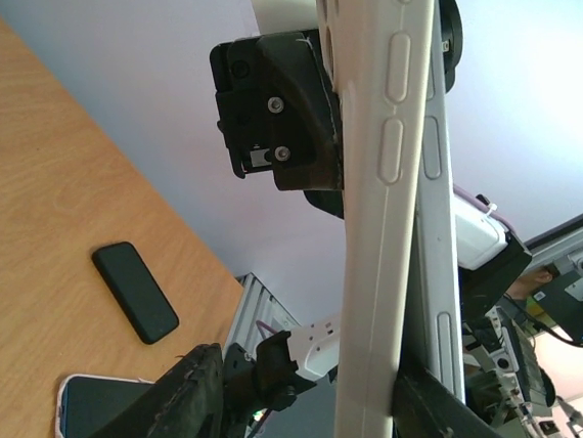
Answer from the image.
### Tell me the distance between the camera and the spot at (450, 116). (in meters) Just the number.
0.705

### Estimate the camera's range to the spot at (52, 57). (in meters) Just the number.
0.712

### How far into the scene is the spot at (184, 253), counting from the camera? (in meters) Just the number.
0.719

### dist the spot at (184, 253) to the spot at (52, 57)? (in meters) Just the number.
0.418

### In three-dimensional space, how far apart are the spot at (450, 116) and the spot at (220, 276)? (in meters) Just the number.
0.516

